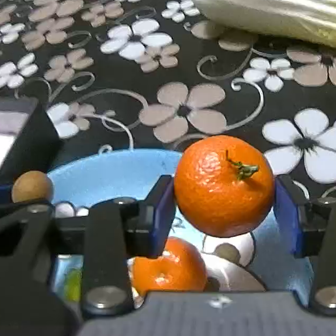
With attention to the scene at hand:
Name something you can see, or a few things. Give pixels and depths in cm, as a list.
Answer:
- tangerine (223,184): 13.2 cm

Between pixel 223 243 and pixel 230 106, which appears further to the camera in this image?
pixel 230 106

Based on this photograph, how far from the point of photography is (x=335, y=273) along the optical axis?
0.065 metres

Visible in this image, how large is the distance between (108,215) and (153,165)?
0.502 feet

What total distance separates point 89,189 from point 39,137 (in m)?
0.072

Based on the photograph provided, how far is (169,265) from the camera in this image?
0.196 metres

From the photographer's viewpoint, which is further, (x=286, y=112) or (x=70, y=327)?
(x=286, y=112)

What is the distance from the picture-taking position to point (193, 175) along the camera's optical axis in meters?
0.137

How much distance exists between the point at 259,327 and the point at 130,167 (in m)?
0.205

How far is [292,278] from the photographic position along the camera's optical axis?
0.189 meters

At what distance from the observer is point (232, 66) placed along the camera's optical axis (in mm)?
339

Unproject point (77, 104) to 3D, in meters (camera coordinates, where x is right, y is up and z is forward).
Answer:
(-0.084, 0.055, 0.351)

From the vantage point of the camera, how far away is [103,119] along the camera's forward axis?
13.07 inches

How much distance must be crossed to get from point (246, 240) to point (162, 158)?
7.4cm

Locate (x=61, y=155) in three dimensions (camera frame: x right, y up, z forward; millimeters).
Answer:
(-87, 8, 317)

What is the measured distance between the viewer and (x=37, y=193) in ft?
0.721

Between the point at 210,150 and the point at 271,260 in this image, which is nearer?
the point at 210,150

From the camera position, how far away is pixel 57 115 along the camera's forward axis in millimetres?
346
